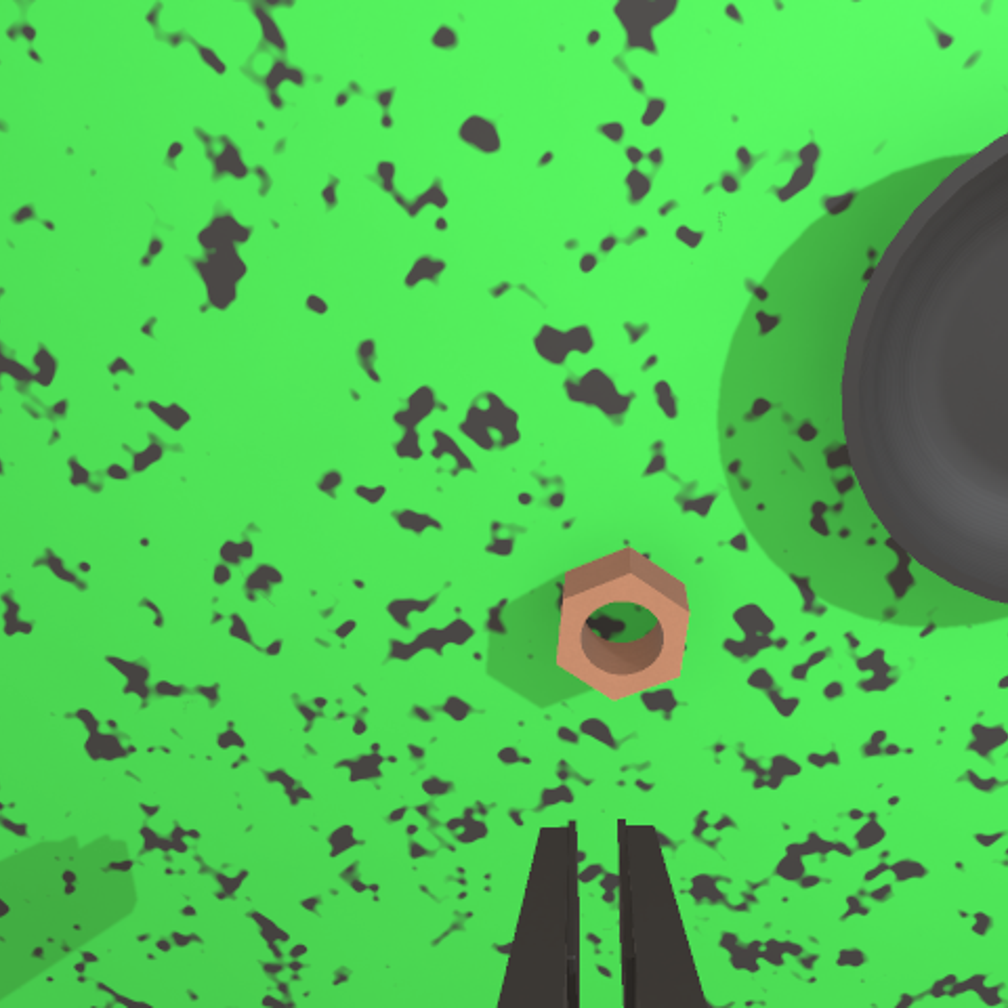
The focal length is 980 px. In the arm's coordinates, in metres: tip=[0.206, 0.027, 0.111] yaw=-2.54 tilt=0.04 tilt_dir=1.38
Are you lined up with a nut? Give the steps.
Nut: at (622, 658)
Spot straight below the gripper: (601, 588)
Gap right in the image ≈ 0.005 m
Gap up in the image ≈ -0.013 m
Image right, in the arm's axes = (cos(yaw), sin(yaw)) = (cos(-2.54), sin(-2.54)) = (-0.824, -0.566)
Image up, in the arm's axes = (-sin(yaw), cos(yaw)) = (0.566, -0.824)
Move = gap right * image right + gap up * image up = 0.005 * (-0.824, -0.566) + (-0.013) * (0.566, -0.824) = (-0.011, 0.008) m
New position = tip + move = (0.206, 0.027) + (-0.011, 0.008) = (0.195, 0.035) m
Distance to move = sqrt((-0.011)^2 + 0.008^2) = 0.014 m
Lined up (within 0.02 m)? 0.014 < 0.02, so yes
